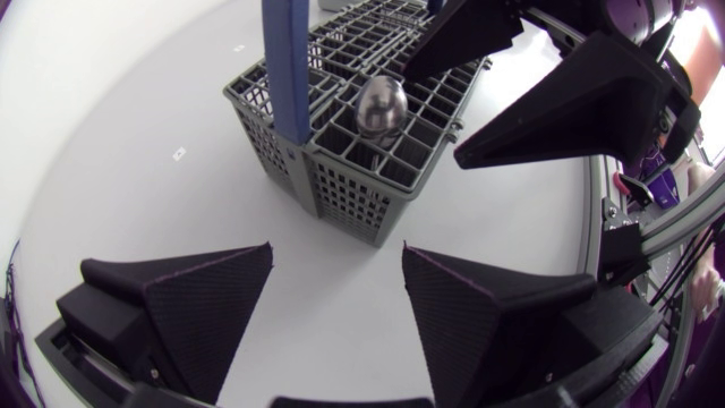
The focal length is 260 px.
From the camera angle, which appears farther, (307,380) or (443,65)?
(307,380)

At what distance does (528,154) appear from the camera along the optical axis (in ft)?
0.244

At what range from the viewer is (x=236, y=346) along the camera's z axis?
0.071 metres

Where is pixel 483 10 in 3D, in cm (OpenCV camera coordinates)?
(7.6, -10.1, 10.9)

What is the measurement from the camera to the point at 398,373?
0.175 meters

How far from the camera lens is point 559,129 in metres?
0.063

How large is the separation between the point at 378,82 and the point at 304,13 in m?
0.052

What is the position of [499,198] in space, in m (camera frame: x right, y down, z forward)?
(0.167, 0.016, 0.257)

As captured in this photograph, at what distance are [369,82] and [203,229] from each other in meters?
0.219

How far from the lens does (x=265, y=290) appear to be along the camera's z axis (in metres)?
0.207

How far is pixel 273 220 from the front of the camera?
23.9 centimetres

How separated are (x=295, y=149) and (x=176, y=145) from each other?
24.7 cm

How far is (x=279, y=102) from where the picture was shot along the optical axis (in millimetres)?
116

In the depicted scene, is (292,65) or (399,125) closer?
(292,65)

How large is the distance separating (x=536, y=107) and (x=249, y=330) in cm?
24.8

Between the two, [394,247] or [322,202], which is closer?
[322,202]

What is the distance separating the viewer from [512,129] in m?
0.070

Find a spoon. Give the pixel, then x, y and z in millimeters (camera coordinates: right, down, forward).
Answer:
(382,104), at (15, -39, 120)
